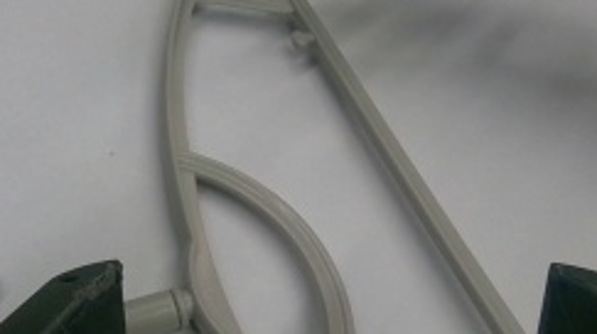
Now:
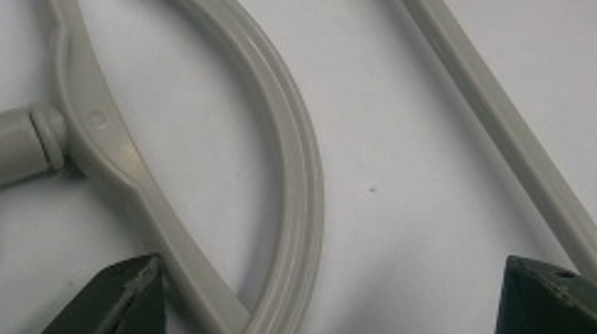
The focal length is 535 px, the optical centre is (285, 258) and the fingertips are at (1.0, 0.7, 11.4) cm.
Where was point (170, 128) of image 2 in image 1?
[254, 303]
